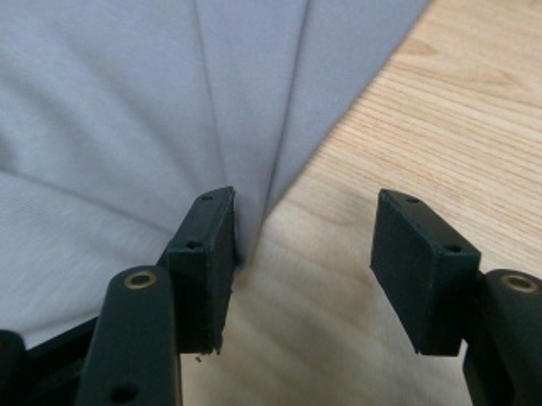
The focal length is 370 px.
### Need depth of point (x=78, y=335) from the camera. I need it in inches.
2.5 in.

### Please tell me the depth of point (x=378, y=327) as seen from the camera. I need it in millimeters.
108 mm.

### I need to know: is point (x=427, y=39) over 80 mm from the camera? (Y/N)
Y.

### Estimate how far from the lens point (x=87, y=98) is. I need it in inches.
5.5 in.

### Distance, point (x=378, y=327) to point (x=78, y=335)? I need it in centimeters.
8.0 cm.

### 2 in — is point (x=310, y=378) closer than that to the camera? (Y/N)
N.

